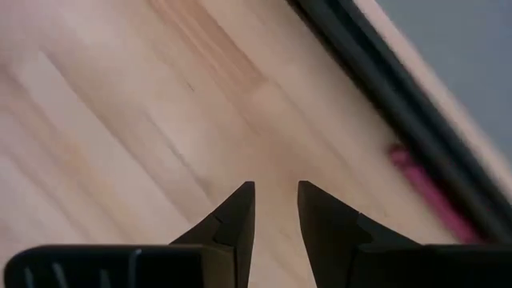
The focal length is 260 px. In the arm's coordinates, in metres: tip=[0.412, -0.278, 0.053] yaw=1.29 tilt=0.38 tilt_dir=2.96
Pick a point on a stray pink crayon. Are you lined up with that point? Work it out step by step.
Stray pink crayon: at (454, 220)
Spot straight below the gripper: (274, 178)
Offset right in the picture ≈ 0.106 m
Offset up in the picture ≈ -0.024 m
Picture right, in the arm's axes = (cos(yaw), sin(yaw)) = (cos(1.29), sin(1.29)) = (0.277, 0.961)
Picture up, in the arm's axes = (-sin(yaw), cos(yaw)) = (-0.961, 0.277)
Move = offset right × picture right + offset up × picture up = 0.106 × (0.277, 0.961) + (-0.024) × (-0.961, 0.277) = (0.052, 0.095) m
New position = tip + move = (0.412, -0.278) + (0.052, 0.095) = (0.464, -0.183) m
Distance to move = √(0.052² + 0.095²) = 0.108 m
Lined up (within 0.02 m)? 0.108 ≥ 0.02, so no
